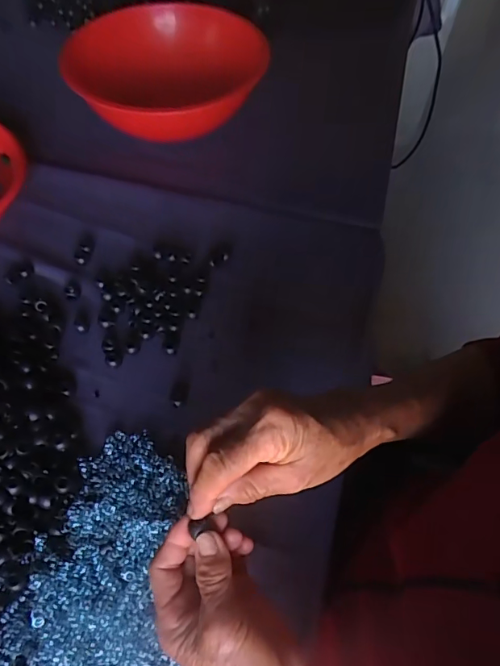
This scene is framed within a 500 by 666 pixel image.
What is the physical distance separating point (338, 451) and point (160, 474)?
161mm

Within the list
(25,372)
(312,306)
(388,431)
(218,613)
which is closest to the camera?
(218,613)

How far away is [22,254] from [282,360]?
295 millimetres

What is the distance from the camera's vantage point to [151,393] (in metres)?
0.431

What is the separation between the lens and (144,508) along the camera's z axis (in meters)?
0.354

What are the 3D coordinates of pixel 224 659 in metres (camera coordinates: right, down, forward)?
(-0.014, 0.178, 0.233)

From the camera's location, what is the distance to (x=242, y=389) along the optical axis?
0.451 meters

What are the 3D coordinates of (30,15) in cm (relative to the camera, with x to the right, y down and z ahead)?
(-34.6, -47.7, 84.4)

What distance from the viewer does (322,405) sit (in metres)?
0.303

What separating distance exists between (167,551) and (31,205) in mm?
448

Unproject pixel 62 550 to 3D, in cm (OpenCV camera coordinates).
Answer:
(-14.0, 16.4, 33.0)

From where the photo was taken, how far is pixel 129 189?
595 mm

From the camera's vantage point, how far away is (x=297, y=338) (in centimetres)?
50.1

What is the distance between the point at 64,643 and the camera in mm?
294

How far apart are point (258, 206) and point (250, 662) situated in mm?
490

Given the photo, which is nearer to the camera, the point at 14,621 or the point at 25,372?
the point at 14,621

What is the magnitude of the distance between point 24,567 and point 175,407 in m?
0.175

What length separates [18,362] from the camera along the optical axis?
0.422m

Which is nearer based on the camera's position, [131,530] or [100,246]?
[131,530]

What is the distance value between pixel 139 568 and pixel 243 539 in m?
0.096

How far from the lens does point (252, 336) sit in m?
0.491

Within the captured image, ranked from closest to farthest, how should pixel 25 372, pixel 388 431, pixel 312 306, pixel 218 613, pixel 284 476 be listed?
pixel 218 613
pixel 284 476
pixel 388 431
pixel 25 372
pixel 312 306

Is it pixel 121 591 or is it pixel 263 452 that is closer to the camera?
pixel 263 452
